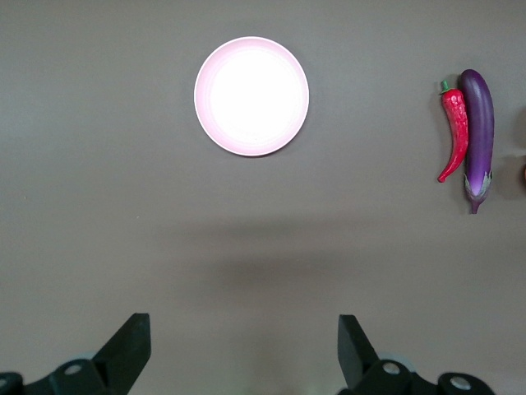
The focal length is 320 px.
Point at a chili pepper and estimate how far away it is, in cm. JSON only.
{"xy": [454, 104], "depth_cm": 53.4}
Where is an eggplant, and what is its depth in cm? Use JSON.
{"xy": [473, 86], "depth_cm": 51.7}
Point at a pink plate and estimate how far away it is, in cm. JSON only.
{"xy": [251, 94], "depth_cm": 55.6}
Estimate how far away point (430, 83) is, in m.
0.550
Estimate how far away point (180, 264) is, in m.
0.612
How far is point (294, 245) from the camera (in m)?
0.600
